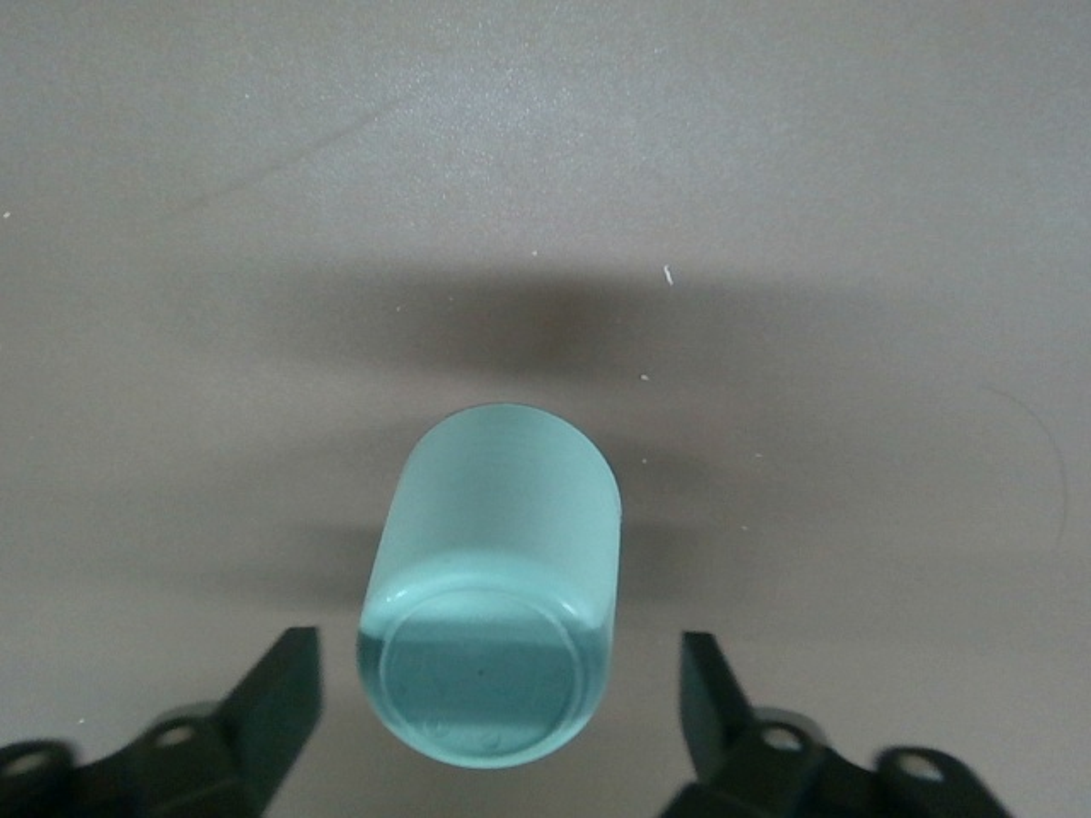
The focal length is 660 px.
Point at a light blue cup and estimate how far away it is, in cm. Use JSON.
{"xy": [486, 621], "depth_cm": 13.8}
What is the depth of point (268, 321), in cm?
20.2
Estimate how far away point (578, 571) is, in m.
0.152
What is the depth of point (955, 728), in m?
0.241
